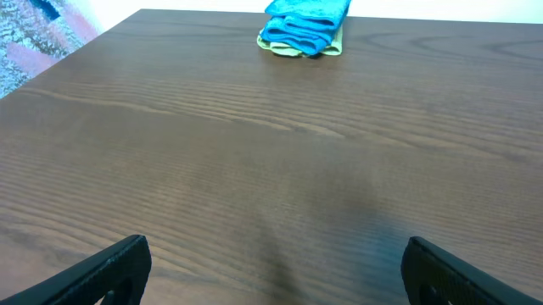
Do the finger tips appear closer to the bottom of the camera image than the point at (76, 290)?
no
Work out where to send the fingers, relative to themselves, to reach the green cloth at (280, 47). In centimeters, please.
1.0 to the right, 3.0 up, 39.5 forward
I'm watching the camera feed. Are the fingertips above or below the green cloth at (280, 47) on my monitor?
below
